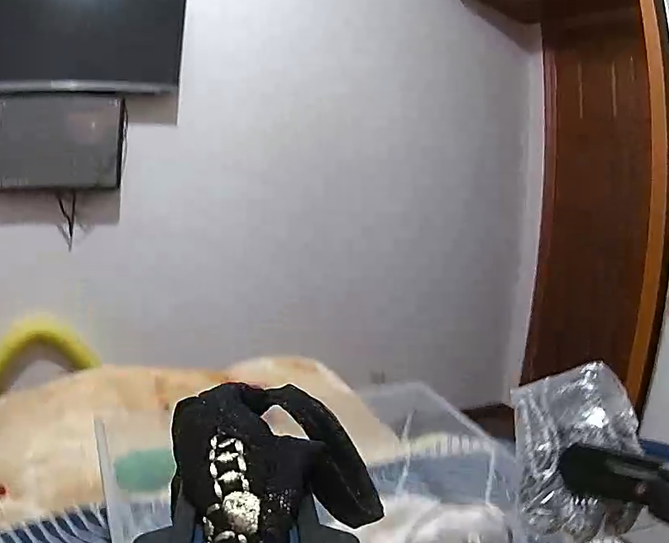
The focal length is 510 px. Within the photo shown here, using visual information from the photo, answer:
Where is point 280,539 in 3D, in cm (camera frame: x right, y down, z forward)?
(-0.9, 5.3, 9.0)

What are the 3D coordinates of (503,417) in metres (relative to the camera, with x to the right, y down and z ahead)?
(0.899, 0.720, 2.474)

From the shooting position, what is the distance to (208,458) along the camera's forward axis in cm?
10.5

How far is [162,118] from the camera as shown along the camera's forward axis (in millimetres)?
1515

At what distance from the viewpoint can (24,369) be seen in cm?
134.8

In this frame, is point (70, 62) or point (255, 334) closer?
point (70, 62)

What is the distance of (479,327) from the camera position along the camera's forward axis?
2.360m

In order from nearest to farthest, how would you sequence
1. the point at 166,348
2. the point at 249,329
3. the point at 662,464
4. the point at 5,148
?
the point at 662,464, the point at 5,148, the point at 166,348, the point at 249,329

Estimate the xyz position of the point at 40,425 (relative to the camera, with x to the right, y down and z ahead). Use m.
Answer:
(-0.442, 0.222, 0.648)

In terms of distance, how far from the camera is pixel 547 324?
2.303 m

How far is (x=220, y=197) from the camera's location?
1.643 meters

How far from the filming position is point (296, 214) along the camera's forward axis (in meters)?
1.792

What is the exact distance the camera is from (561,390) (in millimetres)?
205

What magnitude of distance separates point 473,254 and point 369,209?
2.007 ft

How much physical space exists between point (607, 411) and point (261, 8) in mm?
1792

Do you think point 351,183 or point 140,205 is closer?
point 140,205

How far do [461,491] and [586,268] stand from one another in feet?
6.789

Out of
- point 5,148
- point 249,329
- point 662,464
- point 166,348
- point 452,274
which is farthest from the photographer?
point 452,274

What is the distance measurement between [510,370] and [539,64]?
1590 millimetres

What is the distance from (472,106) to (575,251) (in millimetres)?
795

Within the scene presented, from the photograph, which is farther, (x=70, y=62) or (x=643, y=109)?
(x=643, y=109)

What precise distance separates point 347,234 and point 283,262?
281 mm

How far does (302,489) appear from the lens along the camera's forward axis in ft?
0.345
